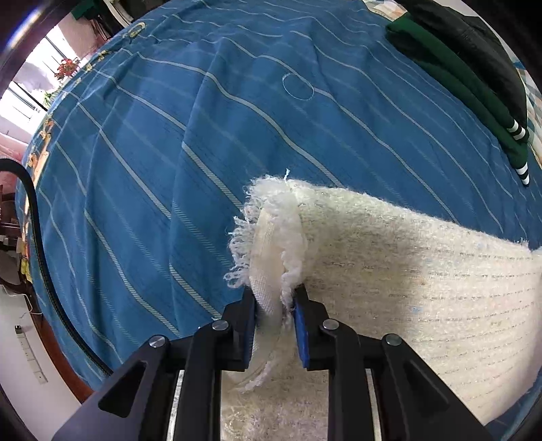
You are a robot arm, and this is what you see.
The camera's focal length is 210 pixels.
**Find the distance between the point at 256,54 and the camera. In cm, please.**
16.2 cm

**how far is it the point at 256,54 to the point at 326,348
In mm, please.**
256 mm

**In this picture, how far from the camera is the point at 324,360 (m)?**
0.063 m

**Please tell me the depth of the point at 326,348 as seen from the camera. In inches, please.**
2.6 in

